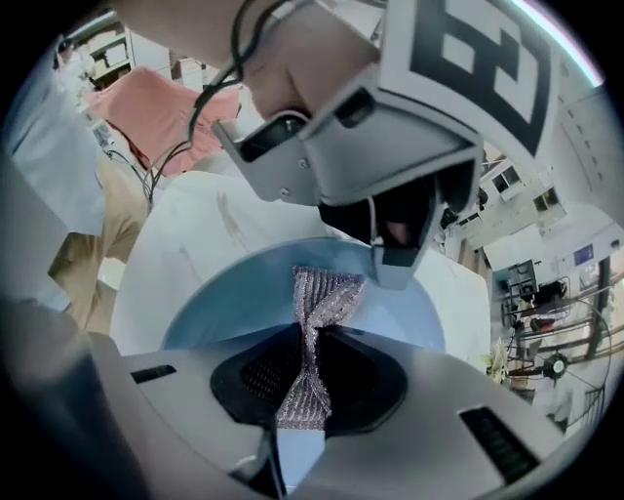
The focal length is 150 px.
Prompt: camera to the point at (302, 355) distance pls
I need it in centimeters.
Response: 7cm

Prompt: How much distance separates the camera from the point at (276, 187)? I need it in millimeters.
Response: 100mm

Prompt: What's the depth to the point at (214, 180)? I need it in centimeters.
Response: 14cm

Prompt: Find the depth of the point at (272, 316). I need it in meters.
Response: 0.11m

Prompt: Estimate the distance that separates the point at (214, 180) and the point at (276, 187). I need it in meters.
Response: 0.10m

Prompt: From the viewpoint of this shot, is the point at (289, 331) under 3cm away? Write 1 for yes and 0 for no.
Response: 0

